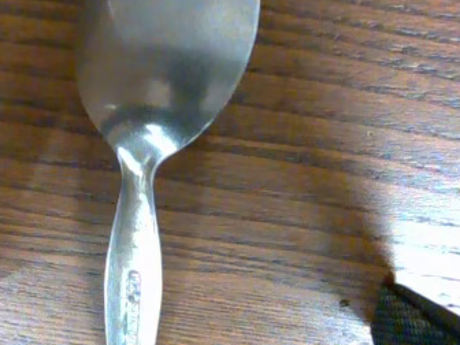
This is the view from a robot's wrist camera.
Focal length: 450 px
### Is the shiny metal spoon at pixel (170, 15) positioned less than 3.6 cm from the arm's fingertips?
no

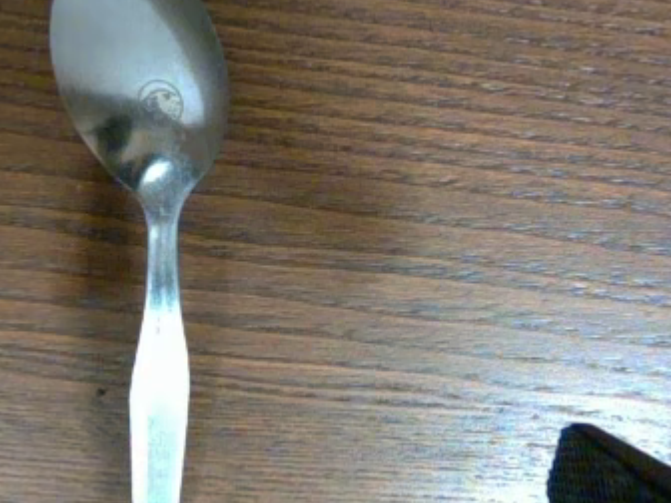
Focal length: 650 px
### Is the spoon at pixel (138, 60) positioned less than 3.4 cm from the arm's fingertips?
no

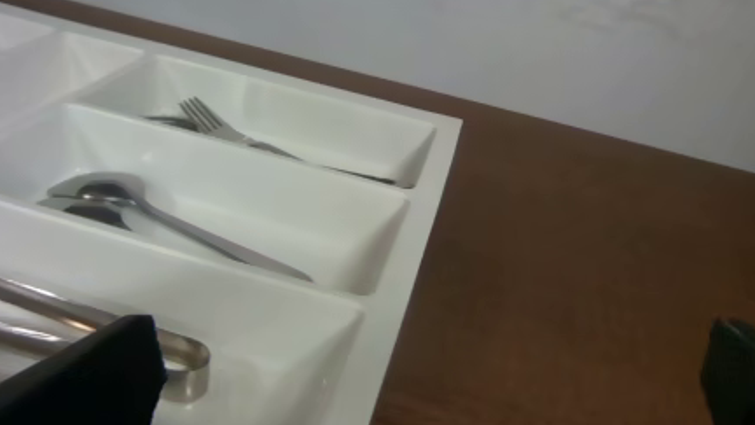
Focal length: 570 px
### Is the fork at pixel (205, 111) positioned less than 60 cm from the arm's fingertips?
yes

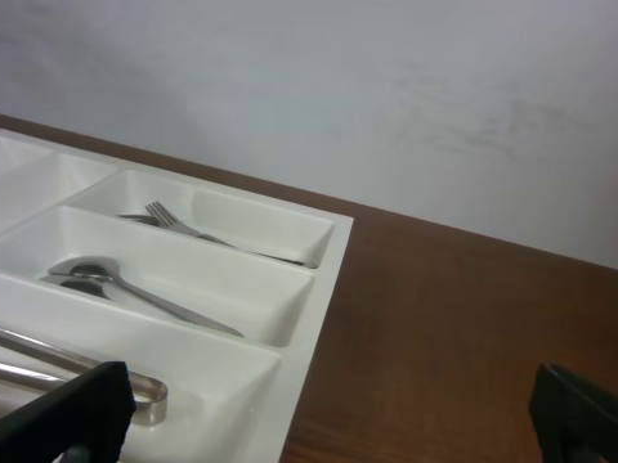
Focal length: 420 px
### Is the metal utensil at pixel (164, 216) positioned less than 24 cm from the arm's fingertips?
no

